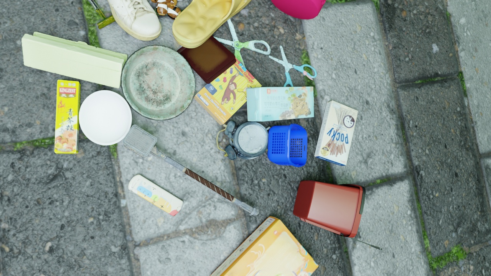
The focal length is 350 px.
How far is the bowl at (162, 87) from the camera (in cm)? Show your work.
Edges: (157, 45), (157, 120)
Real size ≈ 16.1 cm
Size in pixels = 120 − 45 = 75 px
Depth = focal length × real size / size in pixels = 350 × 16.1 / 75 = 75.1 cm
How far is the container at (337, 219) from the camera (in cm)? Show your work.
Edges: (299, 219), (381, 248)
Real size ≈ 20.1 cm
Size in pixels = √((381 − 299)² + (248 − 219)²) = 87 px
Depth = focal length × real size / size in pixels = 350 × 20.1 / 87 = 80.9 cm
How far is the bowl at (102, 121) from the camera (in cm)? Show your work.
Edges: (105, 90), (105, 145)
Real size ≈ 11.4 cm
Size in pixels = 145 − 90 = 55 px
Depth = focal length × real size / size in pixels = 350 × 11.4 / 55 = 72.5 cm
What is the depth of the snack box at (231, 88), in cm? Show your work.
Edges: (207, 111), (249, 71)
Real size ≈ 13.4 cm
Size in pixels = √((249 − 207)² + (111 − 71)²) = 58 px
Depth = focal length × real size / size in pixels = 350 × 13.4 / 58 = 80.9 cm
